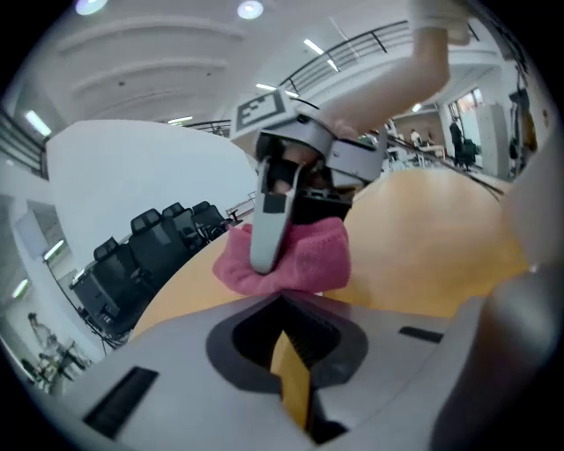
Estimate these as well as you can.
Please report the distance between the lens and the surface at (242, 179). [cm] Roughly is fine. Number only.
262
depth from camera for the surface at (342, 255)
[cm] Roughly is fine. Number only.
12
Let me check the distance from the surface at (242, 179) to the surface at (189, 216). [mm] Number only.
1417
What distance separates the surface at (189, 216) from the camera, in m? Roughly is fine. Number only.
1.56
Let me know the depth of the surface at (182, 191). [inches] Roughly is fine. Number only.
70
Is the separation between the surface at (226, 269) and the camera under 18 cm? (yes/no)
yes
